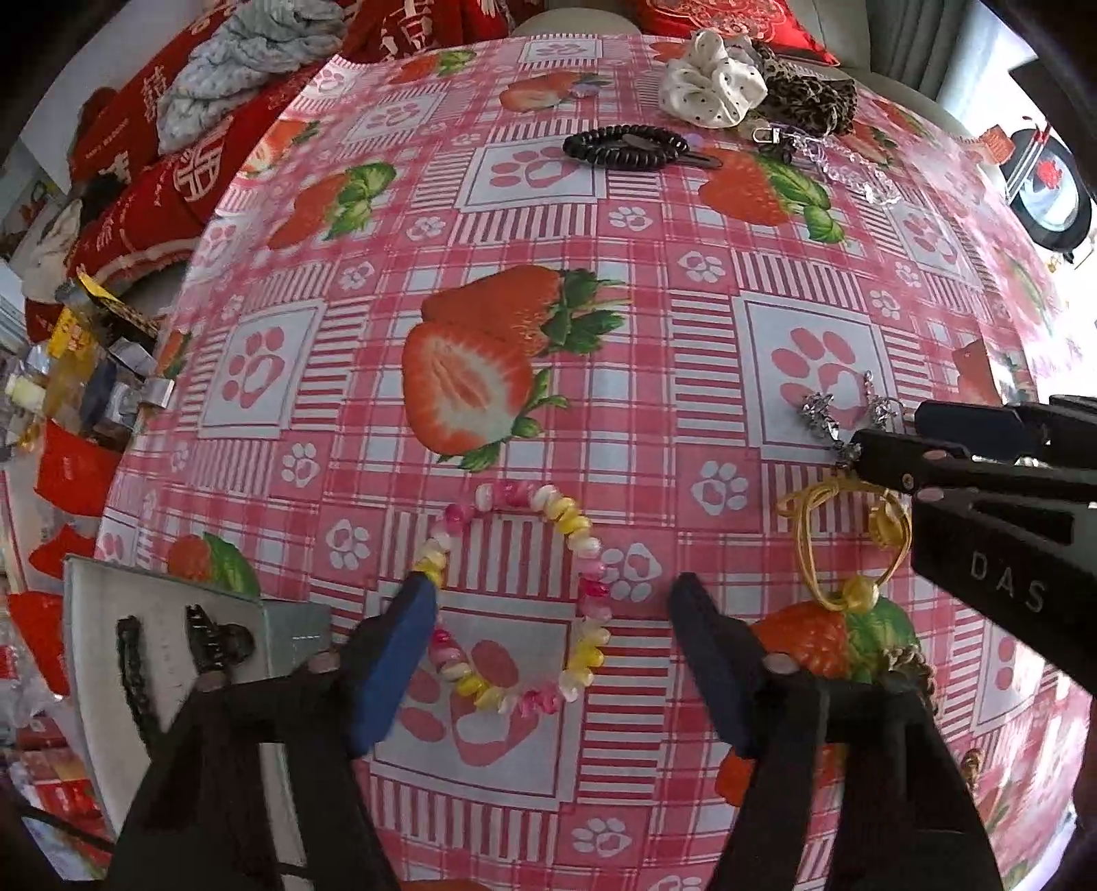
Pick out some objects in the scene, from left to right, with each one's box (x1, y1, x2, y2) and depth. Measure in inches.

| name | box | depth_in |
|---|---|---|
| colorful beaded bracelet | [411, 481, 612, 716] | 4.8 |
| black bracelet | [563, 125, 690, 171] | 6.8 |
| silver chain bracelet | [799, 371, 904, 468] | 5.1 |

